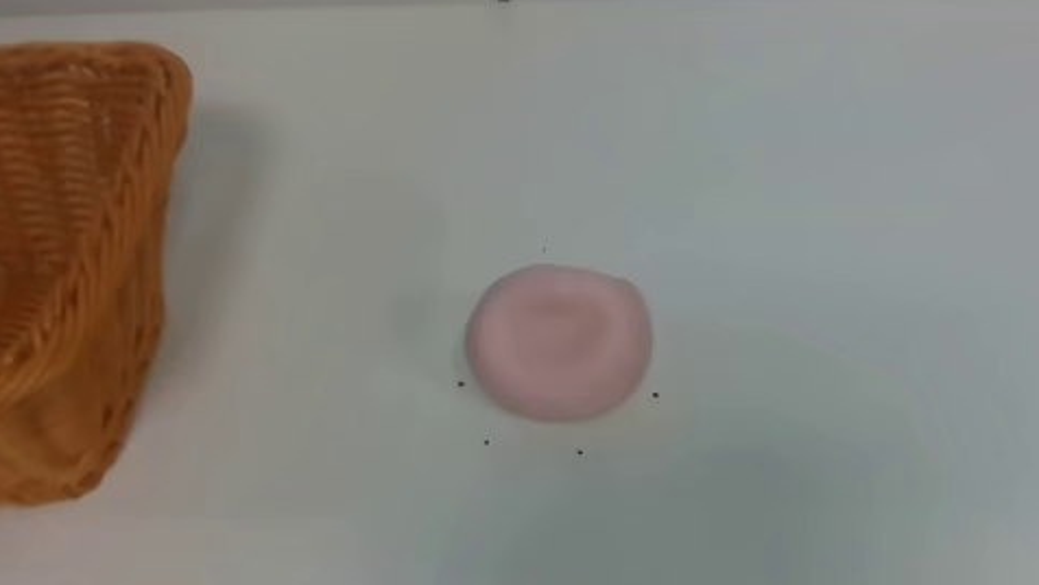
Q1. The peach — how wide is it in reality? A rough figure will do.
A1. 7 centimetres.

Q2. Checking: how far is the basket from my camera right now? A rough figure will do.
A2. 56 centimetres.

